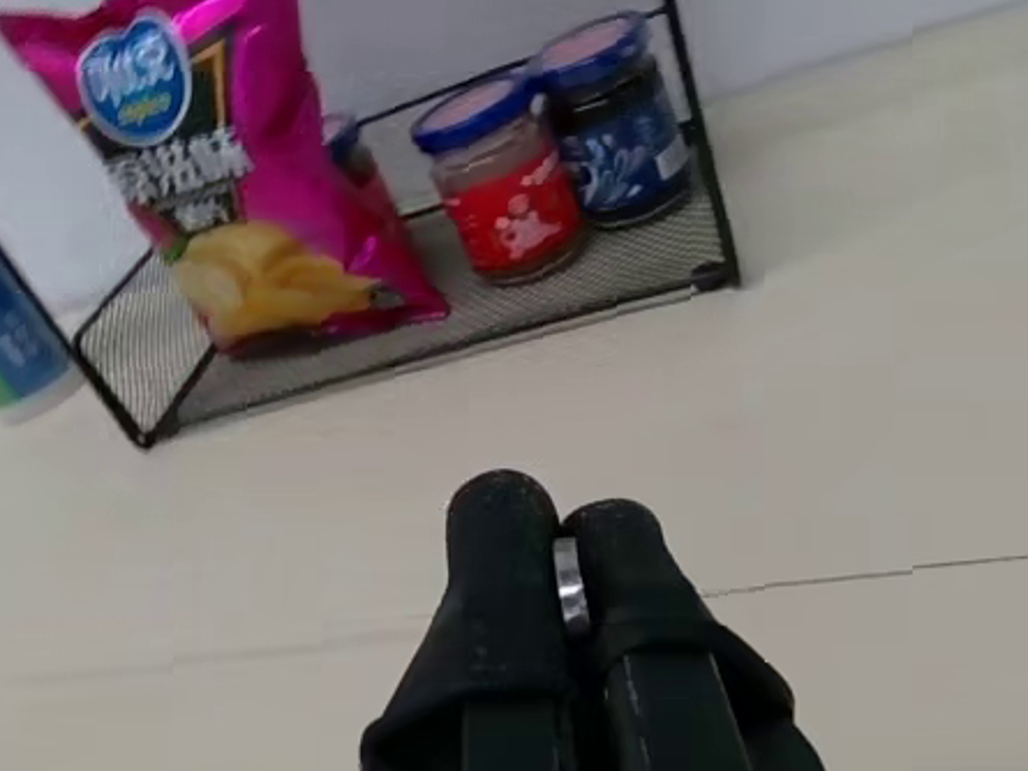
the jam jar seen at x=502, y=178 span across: 2 inches
